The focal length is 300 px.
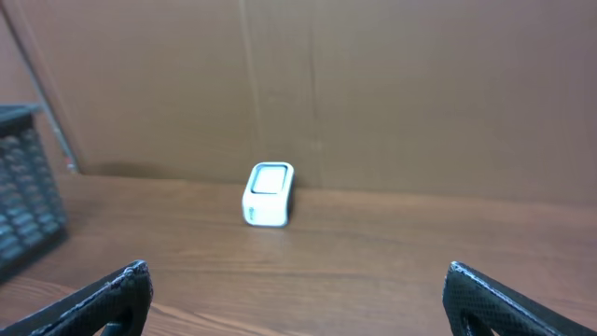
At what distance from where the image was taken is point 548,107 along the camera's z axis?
20.76 inches

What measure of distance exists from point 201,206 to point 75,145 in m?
0.57

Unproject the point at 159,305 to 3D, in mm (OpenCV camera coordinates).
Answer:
(-209, 215, 463)

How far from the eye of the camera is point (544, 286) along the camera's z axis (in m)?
0.42

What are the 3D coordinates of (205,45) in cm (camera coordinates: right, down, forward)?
(-20.1, -27.0, 67.2)

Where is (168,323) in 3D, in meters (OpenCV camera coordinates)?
(-0.183, 0.226, 0.432)

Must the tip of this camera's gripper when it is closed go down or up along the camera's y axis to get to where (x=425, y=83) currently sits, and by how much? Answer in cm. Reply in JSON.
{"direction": "up", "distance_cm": 19.2}

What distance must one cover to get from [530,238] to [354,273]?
12.26 inches

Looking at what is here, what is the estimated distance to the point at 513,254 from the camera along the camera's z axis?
48.1 centimetres

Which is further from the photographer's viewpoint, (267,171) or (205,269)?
(267,171)

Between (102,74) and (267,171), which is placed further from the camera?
(102,74)

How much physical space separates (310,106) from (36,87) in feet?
2.80

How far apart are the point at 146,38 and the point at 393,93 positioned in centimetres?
57.9

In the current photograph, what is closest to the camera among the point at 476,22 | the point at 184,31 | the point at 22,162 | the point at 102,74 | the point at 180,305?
the point at 180,305

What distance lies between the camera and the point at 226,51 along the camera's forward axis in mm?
664

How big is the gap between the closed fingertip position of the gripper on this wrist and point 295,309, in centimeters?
37.8

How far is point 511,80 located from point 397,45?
207 mm

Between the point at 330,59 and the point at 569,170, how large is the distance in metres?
0.49

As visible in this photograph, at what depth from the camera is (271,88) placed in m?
0.67

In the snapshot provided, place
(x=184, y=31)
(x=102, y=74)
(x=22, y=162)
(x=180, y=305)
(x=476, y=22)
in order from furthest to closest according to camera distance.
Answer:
1. (x=102, y=74)
2. (x=184, y=31)
3. (x=22, y=162)
4. (x=476, y=22)
5. (x=180, y=305)

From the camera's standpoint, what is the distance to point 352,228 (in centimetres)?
58.4

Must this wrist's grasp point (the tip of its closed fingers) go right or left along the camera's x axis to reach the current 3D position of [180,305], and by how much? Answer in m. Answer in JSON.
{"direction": "left", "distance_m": 0.175}

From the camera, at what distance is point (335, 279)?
1.558 ft

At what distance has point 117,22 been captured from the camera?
71.8 centimetres

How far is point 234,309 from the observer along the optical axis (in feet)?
1.45

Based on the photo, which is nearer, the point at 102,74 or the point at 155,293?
the point at 155,293

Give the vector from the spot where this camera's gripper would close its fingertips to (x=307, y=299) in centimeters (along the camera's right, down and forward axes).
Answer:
(1.8, 16.1, 35.1)
